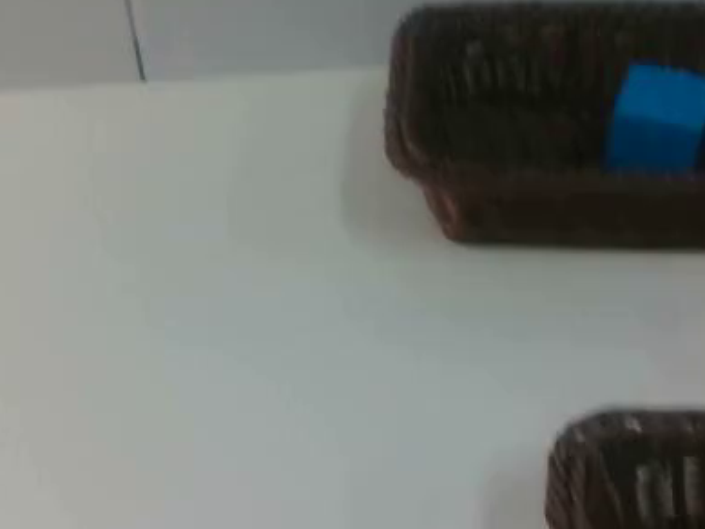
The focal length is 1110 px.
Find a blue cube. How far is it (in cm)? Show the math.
Pixel: (658, 125)
Opposite edges: (615, 111), (703, 133)
Size in pixels = sqrt((703 - 615)**2 + (133 - 111)**2) = 91 px
Physical size ~ 4.8 cm
Depth = focal length * physical size / size in pixels = 1110 * 4.8 / 91 = 58.5 cm
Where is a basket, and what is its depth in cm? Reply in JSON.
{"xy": [501, 98], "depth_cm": 73.3}
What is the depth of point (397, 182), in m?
0.699
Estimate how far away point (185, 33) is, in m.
0.775
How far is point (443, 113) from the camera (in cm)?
72.4
